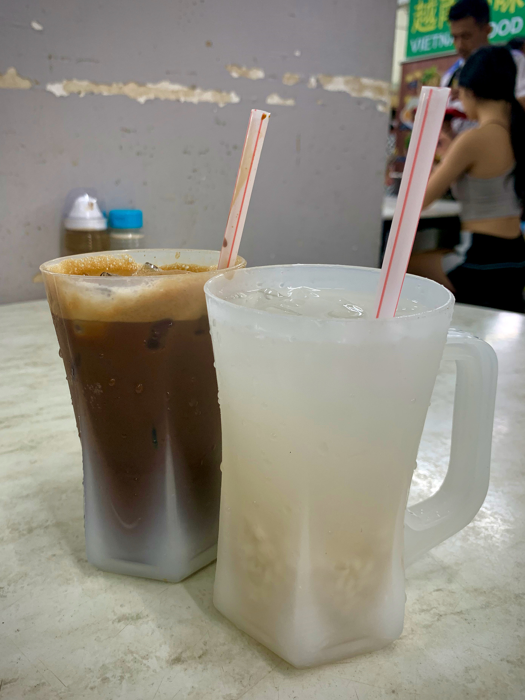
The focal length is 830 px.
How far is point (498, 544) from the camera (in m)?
0.392
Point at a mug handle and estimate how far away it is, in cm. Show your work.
Location: (461, 449)
Endpoints: (409, 564), (484, 343)
Size in pixels = √((484 − 409)² + (564 − 343)²) = 233 px
Real size ≈ 9.9 cm
Depth = focal length × real size / size in pixels = 830 × 9.9 / 233 = 35.3 cm
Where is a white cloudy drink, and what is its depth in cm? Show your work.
Location: (318, 454)
Endpoints: (309, 663), (326, 266)
Size in pixels = √((326 − 309)² + (663 − 266)²) = 397 px
Real size ≈ 15.4 cm
Depth = focal length × real size / size in pixels = 830 × 15.4 / 397 = 32.2 cm
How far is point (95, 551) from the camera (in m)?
0.373
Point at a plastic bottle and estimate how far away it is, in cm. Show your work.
Location: (84, 227)
Endpoints: (83, 252), (87, 192)
Size in pixels = √((87 − 83)² + (252 − 192)²) = 60 px
Real size ≈ 7.4 cm
Depth = focal length × real size / size in pixels = 830 × 7.4 / 60 = 102.4 cm
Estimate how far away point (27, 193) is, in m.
1.025
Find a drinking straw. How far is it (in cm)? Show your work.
Location: (411, 198)
Endpoints: (381, 318), (436, 89)
Size in pixels = √((436 − 381)² + (318 − 89)²) = 236 px
Real size ≈ 8.3 cm
Depth = focal length × real size / size in pixels = 830 × 8.3 / 236 = 29.2 cm
